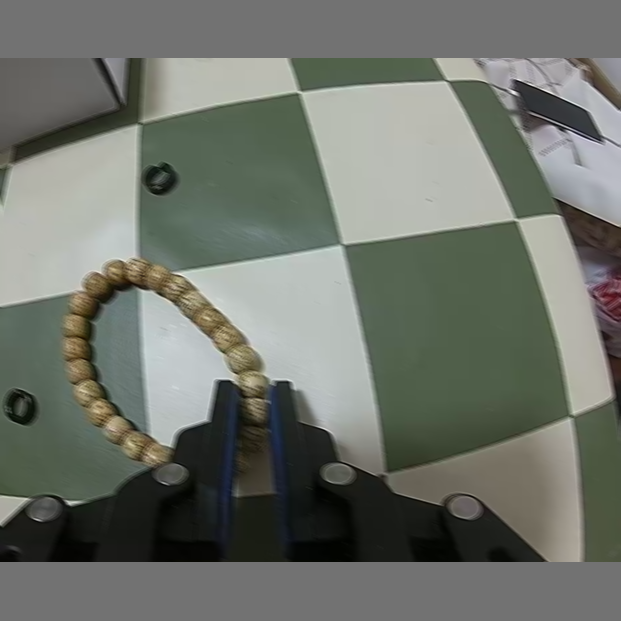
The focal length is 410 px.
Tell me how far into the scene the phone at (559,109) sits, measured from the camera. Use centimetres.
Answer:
47.1
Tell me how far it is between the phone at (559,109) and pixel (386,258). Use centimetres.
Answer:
54.7
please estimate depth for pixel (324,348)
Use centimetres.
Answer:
13.5
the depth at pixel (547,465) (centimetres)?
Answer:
12.4
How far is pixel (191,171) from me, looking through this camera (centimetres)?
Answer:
15.5
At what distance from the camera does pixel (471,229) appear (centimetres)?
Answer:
14.9
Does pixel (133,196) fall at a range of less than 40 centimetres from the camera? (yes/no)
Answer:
Yes
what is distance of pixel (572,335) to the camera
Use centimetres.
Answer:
13.8
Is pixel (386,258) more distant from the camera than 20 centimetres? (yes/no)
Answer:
No
